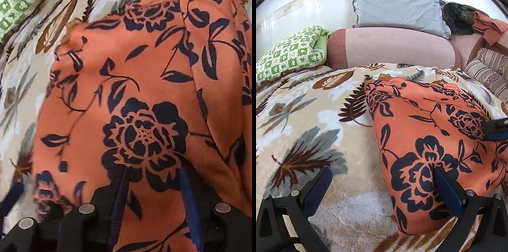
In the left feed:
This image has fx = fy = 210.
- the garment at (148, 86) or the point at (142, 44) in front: The garment at (148, 86).
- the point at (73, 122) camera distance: 7in.
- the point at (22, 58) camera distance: 19in.
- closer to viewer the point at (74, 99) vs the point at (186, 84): The point at (186, 84).
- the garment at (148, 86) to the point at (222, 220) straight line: 4in.
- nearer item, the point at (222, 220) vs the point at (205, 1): The point at (222, 220).
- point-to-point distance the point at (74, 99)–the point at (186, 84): 5in.
